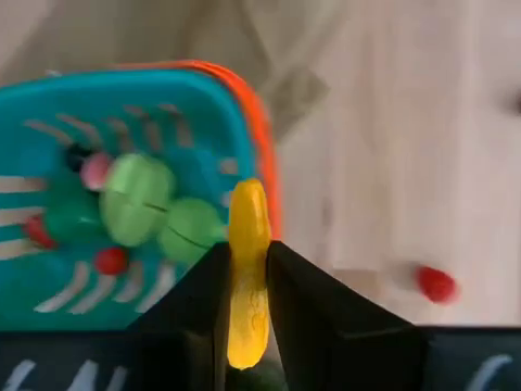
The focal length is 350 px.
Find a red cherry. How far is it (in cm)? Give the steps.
Position in the image: (111, 259)
Opposite edges: (94, 261), (127, 261)
Size in the image = 127 - 94 = 33 px
Actual size ≈ 2.6 cm
Depth = focal length × actual size / size in the image = 350 × 2.6 / 33 = 27.6 cm
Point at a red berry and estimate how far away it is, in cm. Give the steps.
Position in the image: (436, 282)
Opposite edges: (427, 297), (442, 273)
Size in the image = √((442 - 427)² + (297 - 273)²) = 28 px
Actual size ≈ 2.0 cm
Depth = focal length × actual size / size in the image = 350 × 2.0 / 28 = 25.0 cm
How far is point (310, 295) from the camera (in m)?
0.069
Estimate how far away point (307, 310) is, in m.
0.068
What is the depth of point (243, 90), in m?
0.201
